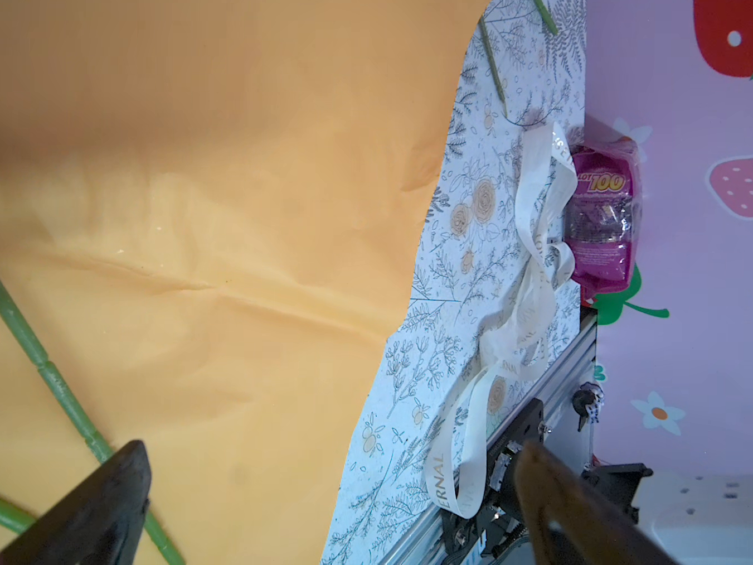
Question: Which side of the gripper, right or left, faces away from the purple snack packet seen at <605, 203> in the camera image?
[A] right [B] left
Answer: [B]

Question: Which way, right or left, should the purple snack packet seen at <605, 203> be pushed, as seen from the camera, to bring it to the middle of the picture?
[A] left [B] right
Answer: [A]

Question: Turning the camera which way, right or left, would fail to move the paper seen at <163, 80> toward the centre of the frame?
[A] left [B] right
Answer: [B]

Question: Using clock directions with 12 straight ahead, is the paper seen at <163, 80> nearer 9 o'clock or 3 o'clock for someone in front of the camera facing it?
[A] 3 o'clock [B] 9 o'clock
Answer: [A]

